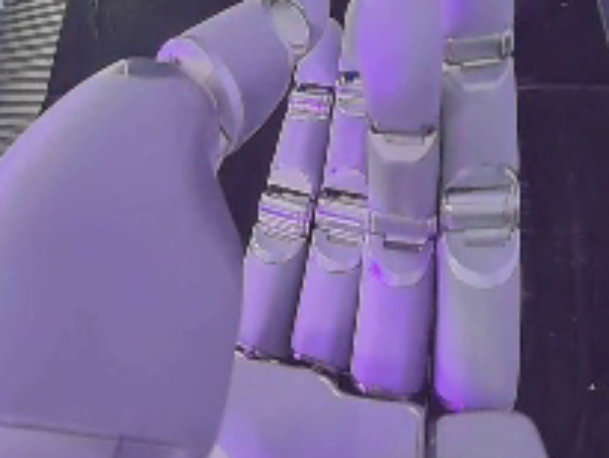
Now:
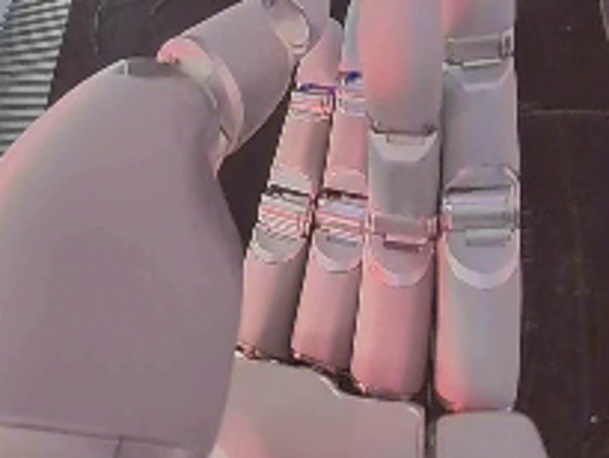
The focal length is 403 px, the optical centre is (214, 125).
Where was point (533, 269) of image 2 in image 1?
[531, 246]
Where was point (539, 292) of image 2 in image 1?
[537, 264]
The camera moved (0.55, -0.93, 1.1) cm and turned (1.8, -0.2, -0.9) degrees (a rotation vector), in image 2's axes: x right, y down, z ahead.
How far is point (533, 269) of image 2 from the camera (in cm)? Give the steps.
Same point in image 1: (531, 246)
Lens distortion: too large to triangulate
Depth ≈ 60.4 cm
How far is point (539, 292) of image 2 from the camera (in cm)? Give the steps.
Same point in image 1: (537, 264)
Lens distortion: too large to triangulate
Depth ≈ 58.7 cm
